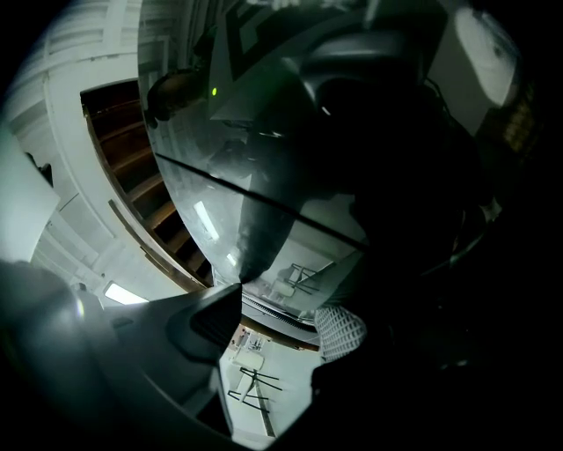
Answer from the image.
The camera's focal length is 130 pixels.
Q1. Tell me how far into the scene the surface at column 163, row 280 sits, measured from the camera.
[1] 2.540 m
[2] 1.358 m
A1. [2]

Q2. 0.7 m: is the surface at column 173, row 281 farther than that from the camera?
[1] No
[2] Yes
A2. [2]

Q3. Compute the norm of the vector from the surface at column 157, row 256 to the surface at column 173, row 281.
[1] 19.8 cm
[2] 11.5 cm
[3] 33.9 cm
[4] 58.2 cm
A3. [3]

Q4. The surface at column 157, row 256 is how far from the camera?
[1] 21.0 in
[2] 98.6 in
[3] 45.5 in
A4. [3]

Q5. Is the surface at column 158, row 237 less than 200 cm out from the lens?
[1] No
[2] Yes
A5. [2]

